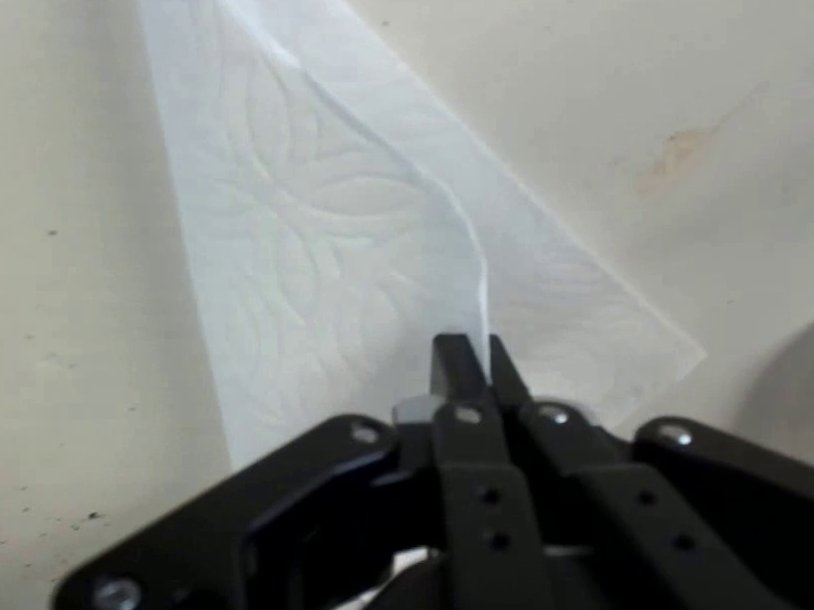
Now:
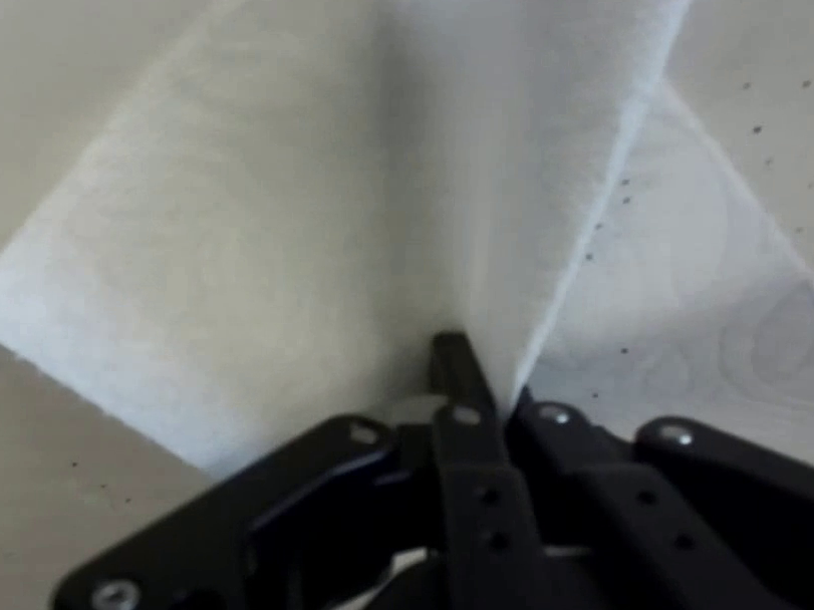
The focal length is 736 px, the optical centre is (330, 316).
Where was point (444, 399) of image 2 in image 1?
on the gripper
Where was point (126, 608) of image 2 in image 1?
on the gripper
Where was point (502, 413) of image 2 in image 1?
on the gripper
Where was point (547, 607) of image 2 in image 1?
on the gripper
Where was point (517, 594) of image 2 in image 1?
on the gripper
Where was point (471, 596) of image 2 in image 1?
on the gripper
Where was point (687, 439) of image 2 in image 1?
on the gripper
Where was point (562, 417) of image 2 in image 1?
on the gripper
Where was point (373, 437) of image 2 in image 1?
on the gripper
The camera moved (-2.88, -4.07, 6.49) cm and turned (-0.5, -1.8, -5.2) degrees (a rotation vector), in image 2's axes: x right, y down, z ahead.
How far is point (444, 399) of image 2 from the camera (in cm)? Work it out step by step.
Match in image 1: it moves with the camera, so can't triangulate
Depth ≈ 14.1 cm
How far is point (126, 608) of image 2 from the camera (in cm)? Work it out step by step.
Match in image 1: it moves with the camera, so can't triangulate
Depth ≈ 8.4 cm
